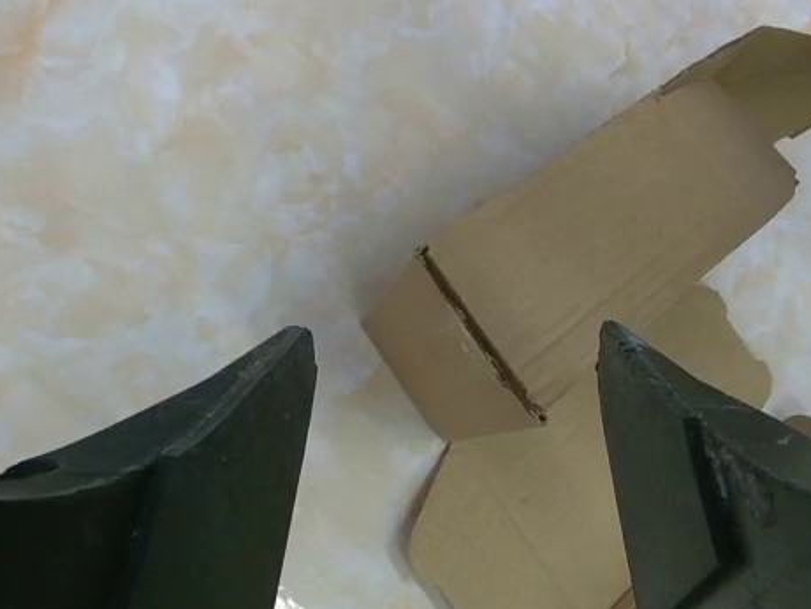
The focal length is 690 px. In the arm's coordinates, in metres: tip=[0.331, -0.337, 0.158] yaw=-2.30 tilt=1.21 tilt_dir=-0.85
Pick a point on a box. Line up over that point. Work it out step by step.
Box: at (484, 328)
Spot straight below the gripper: (344, 407)
Gap right in the image ≈ 0.022 m
Gap up in the image ≈ 0.013 m
Image right, in the arm's axes = (cos(yaw), sin(yaw)) = (cos(-2.30), sin(-2.30)) = (-0.666, -0.746)
Image up, in the arm's axes = (-sin(yaw), cos(yaw)) = (0.746, -0.666)
Move = gap right * image right + gap up * image up = 0.022 * (-0.666, -0.746) + 0.013 * (0.746, -0.666) = (-0.005, -0.025) m
Target = tip + move = (0.331, -0.337) + (-0.005, -0.025) = (0.326, -0.362) m
Length of the move = sqrt((-0.005)^2 + (-0.025)^2) = 0.025 m
Already lined up (within 0.02 m)? 0.025 >= 0.02, so no
